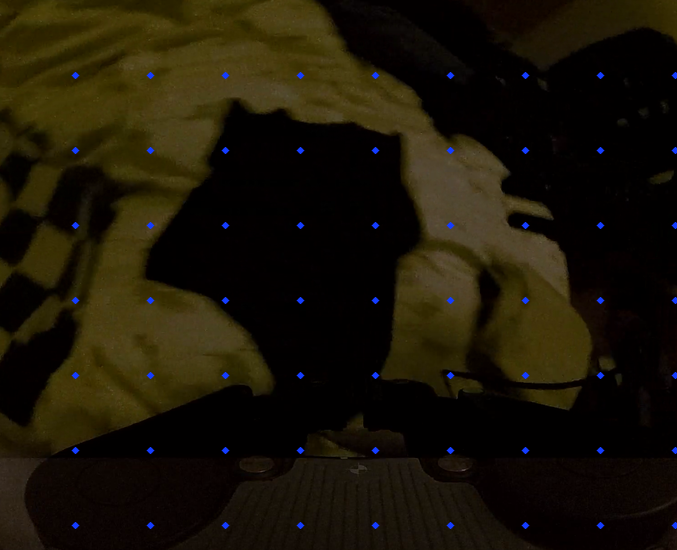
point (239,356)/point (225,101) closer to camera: Point (239,356).
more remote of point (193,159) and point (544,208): Point (544,208).
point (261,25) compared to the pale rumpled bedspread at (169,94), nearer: The pale rumpled bedspread at (169,94).
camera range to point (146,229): 28 cm.
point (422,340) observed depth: 39 cm.
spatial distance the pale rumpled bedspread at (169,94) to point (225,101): 7 cm.
